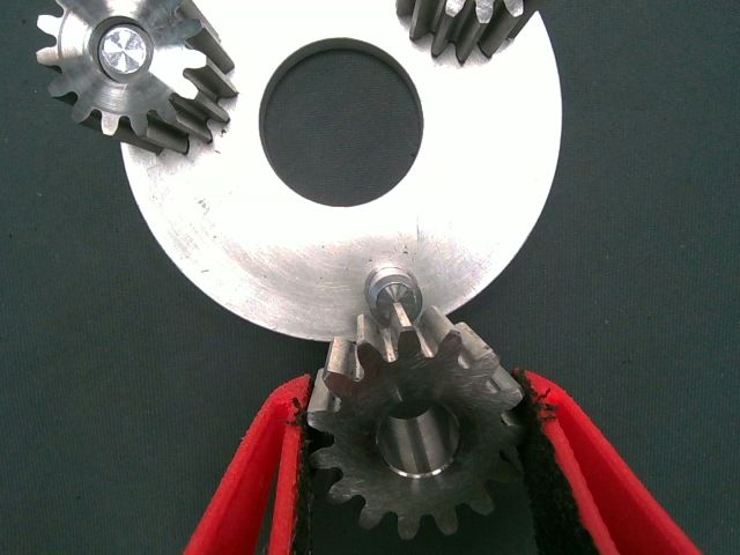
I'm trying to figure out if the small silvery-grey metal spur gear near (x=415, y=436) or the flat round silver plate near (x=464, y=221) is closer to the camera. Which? The nearer one is the small silvery-grey metal spur gear.
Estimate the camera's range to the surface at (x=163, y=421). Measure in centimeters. Roughly 15.0 cm.
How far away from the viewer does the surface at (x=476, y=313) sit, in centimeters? Its depth is about 14.7 cm.
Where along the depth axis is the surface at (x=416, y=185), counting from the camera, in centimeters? Close to 13.7 cm.
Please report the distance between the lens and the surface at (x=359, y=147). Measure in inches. 5.5 in from the camera.
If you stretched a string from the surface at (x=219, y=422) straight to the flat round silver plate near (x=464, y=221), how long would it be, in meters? Close to 0.105 m.
